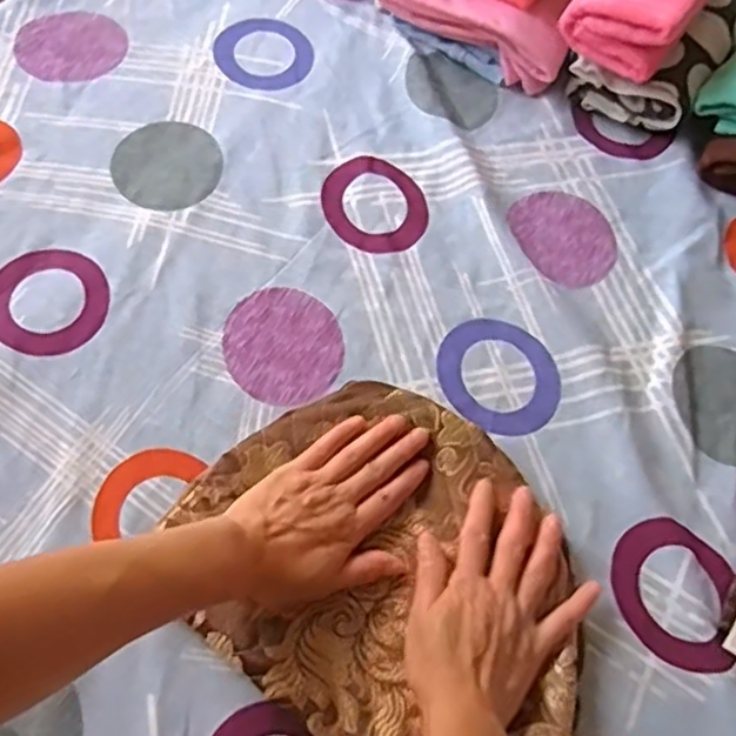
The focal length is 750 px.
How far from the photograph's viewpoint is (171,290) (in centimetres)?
57.5

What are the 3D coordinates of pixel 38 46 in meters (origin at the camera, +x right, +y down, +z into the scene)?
(-0.302, -0.294, 0.663)

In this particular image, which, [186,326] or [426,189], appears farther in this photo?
[426,189]

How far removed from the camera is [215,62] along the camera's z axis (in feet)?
2.201

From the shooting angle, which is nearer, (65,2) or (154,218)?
(154,218)

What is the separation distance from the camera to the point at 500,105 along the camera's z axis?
676mm

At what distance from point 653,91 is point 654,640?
435mm

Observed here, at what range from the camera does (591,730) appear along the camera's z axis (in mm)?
483

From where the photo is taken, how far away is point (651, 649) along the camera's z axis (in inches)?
19.86

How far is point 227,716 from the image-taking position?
18.48 inches

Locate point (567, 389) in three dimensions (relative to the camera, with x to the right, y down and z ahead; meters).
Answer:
(0.150, 0.016, 0.571)

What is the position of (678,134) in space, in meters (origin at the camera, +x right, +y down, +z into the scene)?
(0.276, -0.207, 0.659)

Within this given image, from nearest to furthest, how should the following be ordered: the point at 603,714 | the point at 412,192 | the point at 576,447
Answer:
the point at 603,714, the point at 576,447, the point at 412,192

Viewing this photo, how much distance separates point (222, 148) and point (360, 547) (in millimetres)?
353

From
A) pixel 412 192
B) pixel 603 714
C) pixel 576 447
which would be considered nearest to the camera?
pixel 603 714

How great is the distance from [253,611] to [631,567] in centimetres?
25.4

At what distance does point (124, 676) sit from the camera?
18.45 inches

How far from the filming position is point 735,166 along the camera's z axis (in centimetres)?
62.9

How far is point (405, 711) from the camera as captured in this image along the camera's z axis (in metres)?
0.463

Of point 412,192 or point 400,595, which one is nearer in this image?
point 400,595

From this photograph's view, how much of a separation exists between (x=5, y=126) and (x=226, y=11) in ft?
0.765

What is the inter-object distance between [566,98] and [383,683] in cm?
51.7

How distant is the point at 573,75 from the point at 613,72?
0.039m
